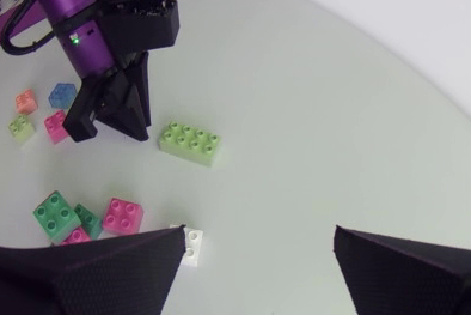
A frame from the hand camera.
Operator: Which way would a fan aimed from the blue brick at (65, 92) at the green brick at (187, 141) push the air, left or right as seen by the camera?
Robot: Right
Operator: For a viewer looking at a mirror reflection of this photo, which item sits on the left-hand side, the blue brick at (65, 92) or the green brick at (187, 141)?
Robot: The green brick
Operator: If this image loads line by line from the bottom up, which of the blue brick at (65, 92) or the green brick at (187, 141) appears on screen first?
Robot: The green brick
